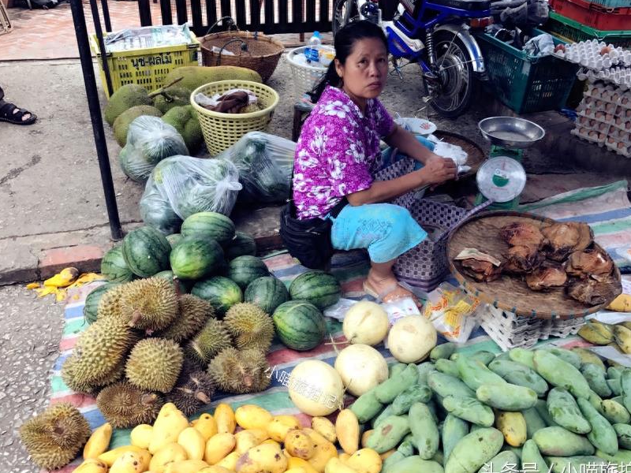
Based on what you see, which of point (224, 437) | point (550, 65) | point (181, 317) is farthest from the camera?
point (550, 65)

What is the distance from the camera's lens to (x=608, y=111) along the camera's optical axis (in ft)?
14.1

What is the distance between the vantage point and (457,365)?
2172 millimetres

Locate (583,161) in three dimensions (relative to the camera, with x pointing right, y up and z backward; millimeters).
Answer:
(2313, 651, -4573)

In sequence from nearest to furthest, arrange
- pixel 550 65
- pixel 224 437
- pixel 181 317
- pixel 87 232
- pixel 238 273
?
pixel 224 437
pixel 181 317
pixel 238 273
pixel 87 232
pixel 550 65

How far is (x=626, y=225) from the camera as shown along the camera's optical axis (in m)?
3.87

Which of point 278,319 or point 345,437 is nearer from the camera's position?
point 345,437

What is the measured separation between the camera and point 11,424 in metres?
2.39

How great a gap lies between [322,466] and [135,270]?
141 centimetres

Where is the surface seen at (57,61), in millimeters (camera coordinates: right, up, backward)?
(-3153, 2143, -6427)

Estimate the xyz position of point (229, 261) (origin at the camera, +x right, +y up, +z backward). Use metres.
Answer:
(-0.49, -0.14, -3.06)

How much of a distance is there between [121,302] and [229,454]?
2.62 ft

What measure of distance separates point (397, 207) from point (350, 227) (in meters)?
0.27

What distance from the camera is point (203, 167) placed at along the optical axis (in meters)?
3.47

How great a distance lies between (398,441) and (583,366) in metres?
0.87

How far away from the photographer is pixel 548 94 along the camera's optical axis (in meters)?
4.88

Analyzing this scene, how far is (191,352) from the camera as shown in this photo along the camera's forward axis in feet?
7.87

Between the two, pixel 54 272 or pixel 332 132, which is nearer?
pixel 332 132

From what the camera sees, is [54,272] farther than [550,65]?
No

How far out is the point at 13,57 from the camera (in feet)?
21.4

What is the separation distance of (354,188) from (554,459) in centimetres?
147

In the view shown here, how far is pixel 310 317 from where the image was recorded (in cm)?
263

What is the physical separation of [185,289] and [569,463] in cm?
187
